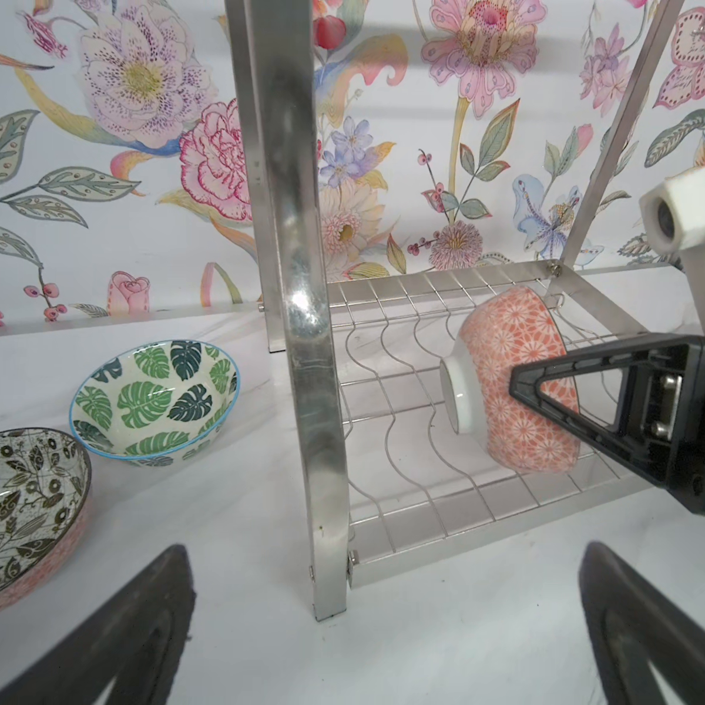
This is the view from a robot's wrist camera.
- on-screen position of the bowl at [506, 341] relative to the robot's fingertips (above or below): Above
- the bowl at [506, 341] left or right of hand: Right
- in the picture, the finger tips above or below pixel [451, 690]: Above
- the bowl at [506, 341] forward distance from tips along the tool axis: 126 mm
